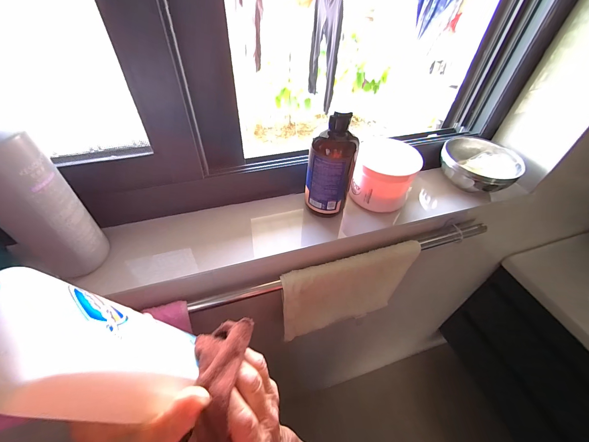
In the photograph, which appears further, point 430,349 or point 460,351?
point 430,349

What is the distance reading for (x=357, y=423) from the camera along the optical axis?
52.08 inches

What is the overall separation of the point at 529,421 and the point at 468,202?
832 mm

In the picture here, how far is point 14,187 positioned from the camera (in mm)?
262

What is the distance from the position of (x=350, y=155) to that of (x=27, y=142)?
0.355 m

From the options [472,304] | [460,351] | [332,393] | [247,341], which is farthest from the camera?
[332,393]

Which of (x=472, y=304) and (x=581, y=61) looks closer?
(x=581, y=61)

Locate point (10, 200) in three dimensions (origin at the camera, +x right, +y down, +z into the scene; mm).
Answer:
(-281, -21, 269)

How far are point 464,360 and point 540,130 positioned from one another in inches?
33.71

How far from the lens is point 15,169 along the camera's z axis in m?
0.255

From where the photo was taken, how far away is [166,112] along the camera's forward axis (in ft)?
1.144

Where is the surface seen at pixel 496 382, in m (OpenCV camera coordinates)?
(0.668, 0.533, 0.895)

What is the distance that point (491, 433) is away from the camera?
951 millimetres

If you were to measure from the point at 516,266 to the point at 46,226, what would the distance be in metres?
0.961

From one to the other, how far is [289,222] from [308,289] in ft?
0.665

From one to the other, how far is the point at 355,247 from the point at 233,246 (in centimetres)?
32.2

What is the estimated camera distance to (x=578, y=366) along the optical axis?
636 mm

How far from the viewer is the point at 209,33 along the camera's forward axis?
34.9 centimetres

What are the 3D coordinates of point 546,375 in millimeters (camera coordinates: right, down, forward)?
(680, 416, 732)

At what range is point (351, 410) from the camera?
4.430ft

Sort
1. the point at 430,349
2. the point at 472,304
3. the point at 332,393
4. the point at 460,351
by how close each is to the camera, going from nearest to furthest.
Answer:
the point at 472,304, the point at 460,351, the point at 430,349, the point at 332,393

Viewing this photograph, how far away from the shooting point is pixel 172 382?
196 millimetres

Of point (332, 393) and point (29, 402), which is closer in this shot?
point (29, 402)
